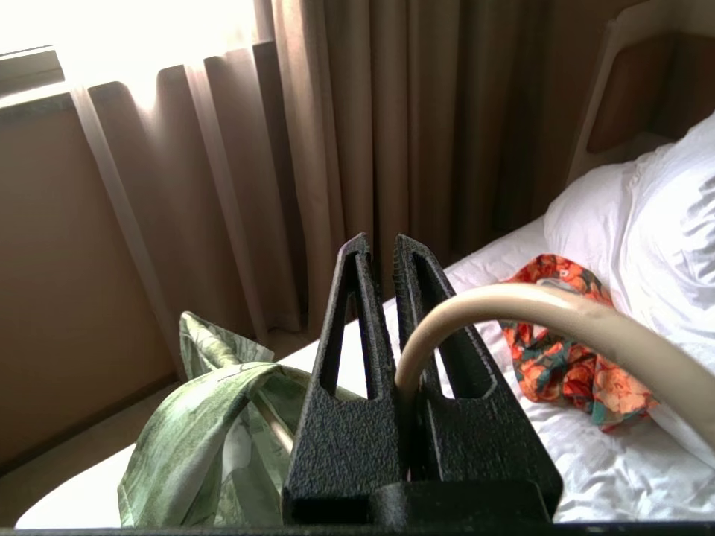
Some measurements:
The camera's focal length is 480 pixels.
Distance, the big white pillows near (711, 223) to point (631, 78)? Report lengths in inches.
approx 30.4 in
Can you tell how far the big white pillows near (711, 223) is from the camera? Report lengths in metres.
It's about 0.830 m away.
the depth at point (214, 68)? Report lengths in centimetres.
About 153.9 cm.
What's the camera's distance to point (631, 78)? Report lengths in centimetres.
Maybe 140.4 cm.
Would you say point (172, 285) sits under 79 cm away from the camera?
No.
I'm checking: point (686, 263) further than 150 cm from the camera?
No.
